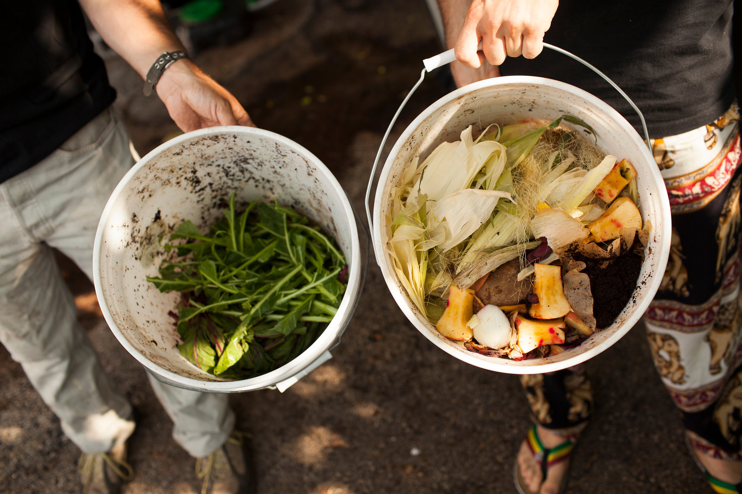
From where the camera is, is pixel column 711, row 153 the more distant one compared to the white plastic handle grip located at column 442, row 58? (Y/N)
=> Y
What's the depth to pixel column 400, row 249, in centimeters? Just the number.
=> 55.5
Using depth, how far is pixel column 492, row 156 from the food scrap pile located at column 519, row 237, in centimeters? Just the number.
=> 9.6
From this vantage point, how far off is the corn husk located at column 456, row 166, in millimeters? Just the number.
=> 548
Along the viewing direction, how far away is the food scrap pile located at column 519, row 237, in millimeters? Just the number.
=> 551
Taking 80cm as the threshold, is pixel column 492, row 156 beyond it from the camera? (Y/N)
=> N
